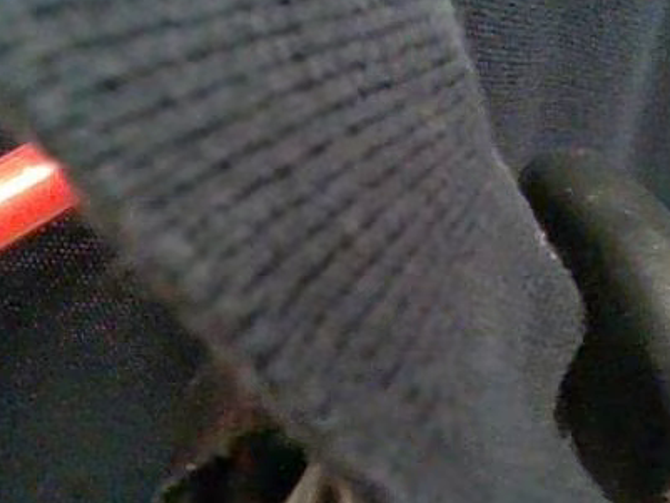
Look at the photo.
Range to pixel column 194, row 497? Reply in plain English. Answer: 64 mm.
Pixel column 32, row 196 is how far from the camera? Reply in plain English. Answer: It's roughly 65 mm from the lens.
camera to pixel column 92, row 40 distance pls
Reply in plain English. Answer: That's 54 mm.
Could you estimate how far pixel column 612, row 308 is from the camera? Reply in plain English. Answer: Roughly 63 mm from the viewpoint.
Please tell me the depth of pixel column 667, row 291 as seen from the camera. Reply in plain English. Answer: It's about 60 mm away.
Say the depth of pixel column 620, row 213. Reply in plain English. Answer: About 67 mm.
